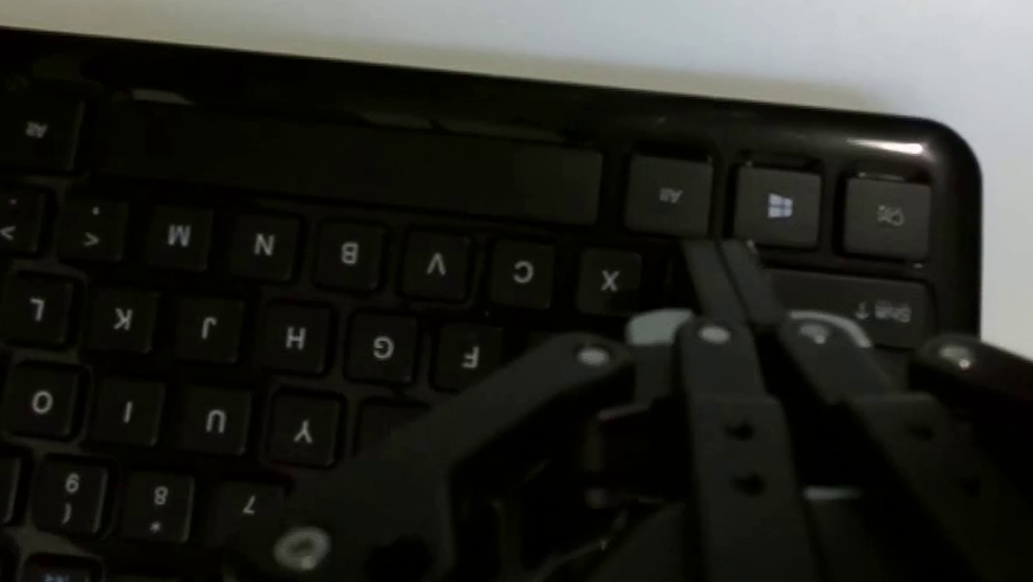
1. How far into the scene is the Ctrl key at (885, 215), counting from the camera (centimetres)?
About 18.7 cm
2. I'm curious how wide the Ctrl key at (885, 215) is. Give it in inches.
About 0.7 in
